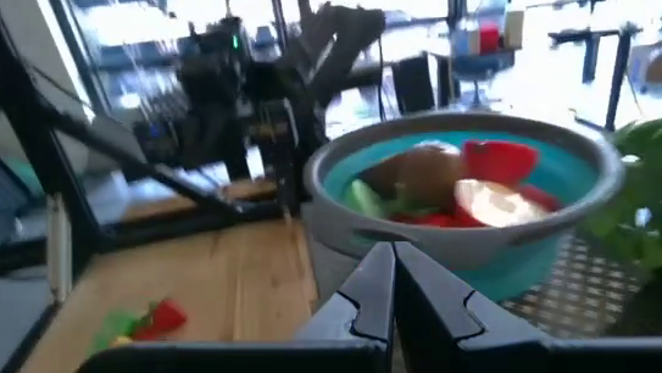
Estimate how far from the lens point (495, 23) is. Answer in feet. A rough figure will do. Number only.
7

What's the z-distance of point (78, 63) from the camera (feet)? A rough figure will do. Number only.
11

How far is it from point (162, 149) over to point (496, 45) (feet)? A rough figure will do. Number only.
7

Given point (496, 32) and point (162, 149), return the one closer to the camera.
point (162, 149)

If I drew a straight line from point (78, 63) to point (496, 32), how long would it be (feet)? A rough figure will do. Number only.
10

